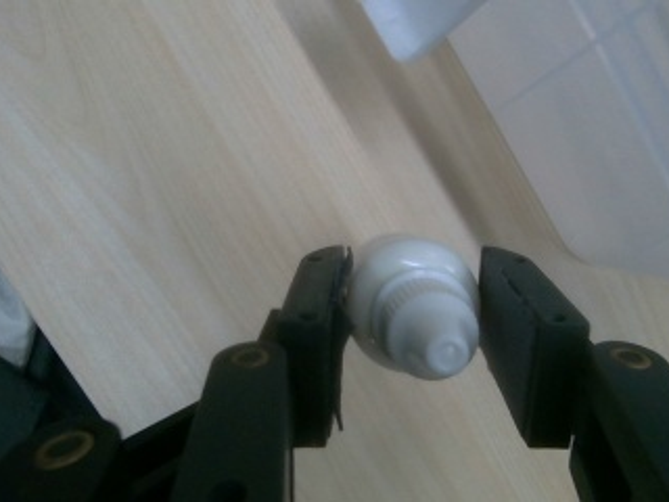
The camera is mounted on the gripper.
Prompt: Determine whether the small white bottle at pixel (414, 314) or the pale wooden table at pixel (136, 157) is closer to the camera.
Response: the small white bottle

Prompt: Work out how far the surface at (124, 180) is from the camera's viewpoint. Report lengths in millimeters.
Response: 198 millimeters

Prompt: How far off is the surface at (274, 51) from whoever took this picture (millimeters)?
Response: 195 millimeters

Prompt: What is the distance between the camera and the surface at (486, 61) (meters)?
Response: 0.194 meters

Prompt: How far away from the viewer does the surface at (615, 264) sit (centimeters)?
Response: 20.1 centimeters

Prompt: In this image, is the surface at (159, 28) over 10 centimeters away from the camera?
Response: yes

